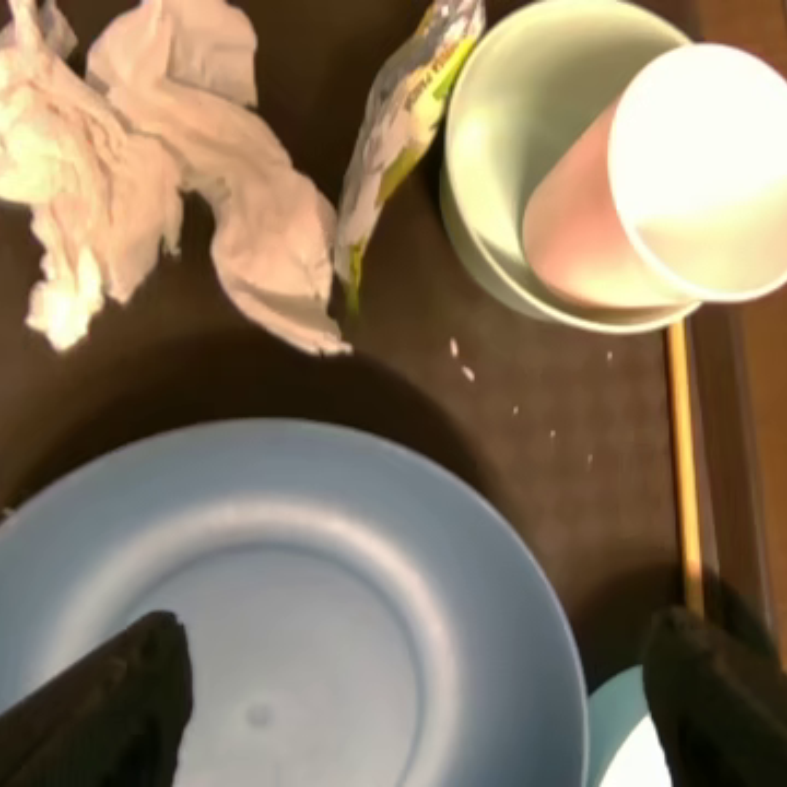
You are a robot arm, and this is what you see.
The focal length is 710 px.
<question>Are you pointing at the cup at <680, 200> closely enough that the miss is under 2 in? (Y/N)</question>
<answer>N</answer>
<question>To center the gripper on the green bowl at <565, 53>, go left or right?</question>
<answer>right</answer>
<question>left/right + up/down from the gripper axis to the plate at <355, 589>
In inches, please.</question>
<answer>left: 0.8 in, then down: 4.0 in</answer>
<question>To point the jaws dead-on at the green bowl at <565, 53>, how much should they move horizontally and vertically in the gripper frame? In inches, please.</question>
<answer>right: 2.2 in, then up: 2.8 in</answer>
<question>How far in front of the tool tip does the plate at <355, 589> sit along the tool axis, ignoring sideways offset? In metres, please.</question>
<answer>0.127 m</answer>
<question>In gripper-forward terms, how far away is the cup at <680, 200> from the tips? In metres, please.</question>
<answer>0.171 m</answer>
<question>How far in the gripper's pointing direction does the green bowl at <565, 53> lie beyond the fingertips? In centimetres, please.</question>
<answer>22.2 cm</answer>
